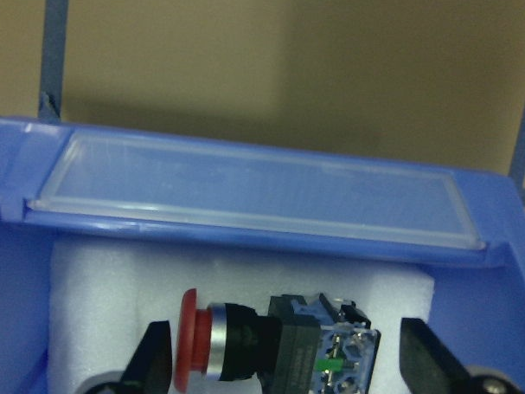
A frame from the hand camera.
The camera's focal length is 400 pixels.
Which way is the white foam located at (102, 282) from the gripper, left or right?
left
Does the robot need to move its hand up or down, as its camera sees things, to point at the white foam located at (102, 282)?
up
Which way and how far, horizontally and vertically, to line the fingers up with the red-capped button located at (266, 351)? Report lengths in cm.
left by 0.7; down by 0.5
